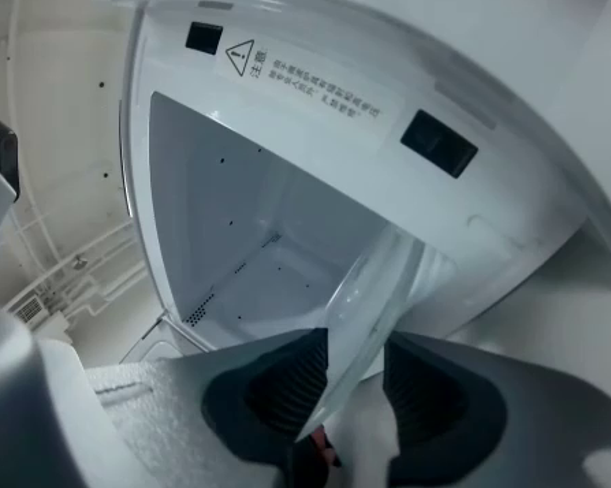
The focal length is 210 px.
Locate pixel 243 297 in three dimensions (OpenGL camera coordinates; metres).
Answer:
(-0.097, -0.083, -0.324)

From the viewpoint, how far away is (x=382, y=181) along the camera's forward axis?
59mm

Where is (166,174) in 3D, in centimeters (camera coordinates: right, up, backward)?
(-9.8, 4.6, -13.1)

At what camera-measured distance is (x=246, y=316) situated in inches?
12.00

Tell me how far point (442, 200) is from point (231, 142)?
0.192 meters

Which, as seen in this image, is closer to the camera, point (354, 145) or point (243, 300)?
point (354, 145)

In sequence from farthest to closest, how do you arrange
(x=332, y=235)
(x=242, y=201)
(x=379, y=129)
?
1. (x=332, y=235)
2. (x=242, y=201)
3. (x=379, y=129)

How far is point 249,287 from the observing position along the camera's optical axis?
33.8 cm

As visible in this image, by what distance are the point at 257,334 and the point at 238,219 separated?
16.8 cm

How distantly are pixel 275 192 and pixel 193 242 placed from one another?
167 millimetres

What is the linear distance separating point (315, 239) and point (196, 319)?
24.6 cm

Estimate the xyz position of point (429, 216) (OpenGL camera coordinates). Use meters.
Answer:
(0.040, 0.009, -0.058)

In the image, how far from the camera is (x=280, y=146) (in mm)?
68

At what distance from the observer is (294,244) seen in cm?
42.6

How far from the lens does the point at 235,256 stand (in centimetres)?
34.2

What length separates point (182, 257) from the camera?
0.206 metres

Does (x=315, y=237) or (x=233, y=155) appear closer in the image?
(x=233, y=155)

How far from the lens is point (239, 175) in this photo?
241 millimetres

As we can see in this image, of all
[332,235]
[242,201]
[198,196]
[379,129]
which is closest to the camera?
[379,129]

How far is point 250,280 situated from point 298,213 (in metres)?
0.147

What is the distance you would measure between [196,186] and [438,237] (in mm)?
188

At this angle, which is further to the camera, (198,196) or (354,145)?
(198,196)

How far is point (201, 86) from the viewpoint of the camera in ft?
0.221
